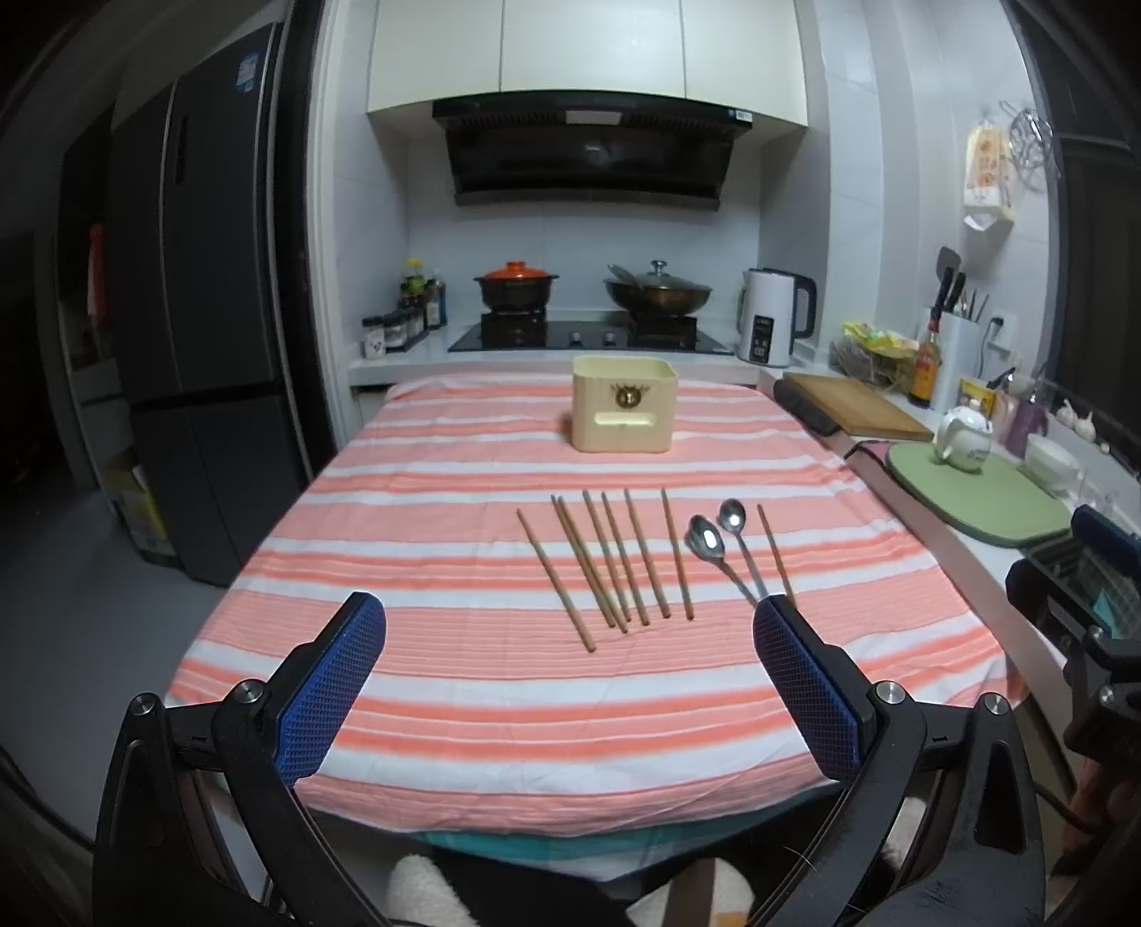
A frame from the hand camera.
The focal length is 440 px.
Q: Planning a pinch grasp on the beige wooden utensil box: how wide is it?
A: Something like 0.157m.
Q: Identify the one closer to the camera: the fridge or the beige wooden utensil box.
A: It's the beige wooden utensil box.
